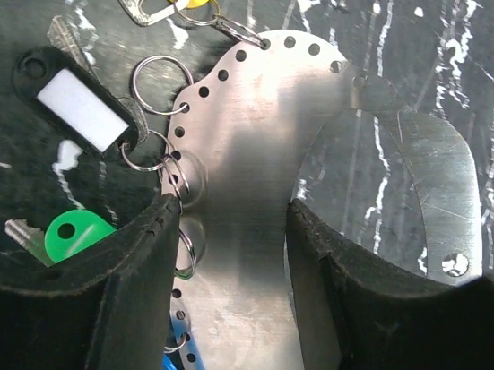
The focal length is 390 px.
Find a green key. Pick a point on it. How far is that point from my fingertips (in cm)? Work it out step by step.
Where the fingertips would meet: at (231, 205), depth ≈ 14.9 cm
Green key: at (79, 228), depth ≈ 13.6 cm
Forward = object depth - fingertip depth = 13.6 - 14.9 = -1.3 cm
Right of the fingertips ≈ -5.3 cm
Down from the fingertips ≈ 0.7 cm
Straight-line distance = sqrt(forward^2 + right^2 + down^2) = sqrt((-1.3)^2 + (-5.3)^2 + 0.7^2) = 5.5 cm
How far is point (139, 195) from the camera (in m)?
0.155
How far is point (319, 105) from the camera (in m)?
0.177
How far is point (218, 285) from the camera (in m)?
0.175
